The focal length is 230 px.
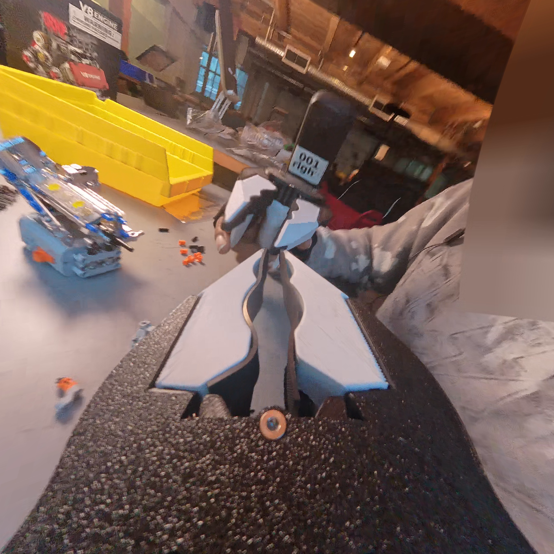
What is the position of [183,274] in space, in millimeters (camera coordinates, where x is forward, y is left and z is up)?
(297, 120, 4)

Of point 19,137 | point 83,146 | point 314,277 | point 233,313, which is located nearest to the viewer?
point 233,313

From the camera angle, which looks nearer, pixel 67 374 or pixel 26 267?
pixel 67 374

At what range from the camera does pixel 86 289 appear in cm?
22.1

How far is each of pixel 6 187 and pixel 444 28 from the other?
14.603 feet

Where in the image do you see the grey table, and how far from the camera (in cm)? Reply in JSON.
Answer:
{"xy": [90, 314], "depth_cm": 20.2}

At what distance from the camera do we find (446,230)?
288mm

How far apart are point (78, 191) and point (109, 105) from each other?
435 millimetres

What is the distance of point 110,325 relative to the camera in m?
0.203

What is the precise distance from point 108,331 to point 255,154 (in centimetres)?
64.3

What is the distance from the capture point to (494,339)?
0.189 metres

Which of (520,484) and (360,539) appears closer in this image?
(360,539)

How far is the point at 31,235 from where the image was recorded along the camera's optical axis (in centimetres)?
21.7

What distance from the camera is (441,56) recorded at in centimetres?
290.7

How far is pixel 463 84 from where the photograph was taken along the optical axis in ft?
9.900

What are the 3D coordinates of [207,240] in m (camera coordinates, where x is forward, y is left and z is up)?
(0.394, 0.118, 0.061)

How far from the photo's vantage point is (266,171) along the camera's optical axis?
0.238 m

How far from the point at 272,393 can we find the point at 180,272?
7.30 inches
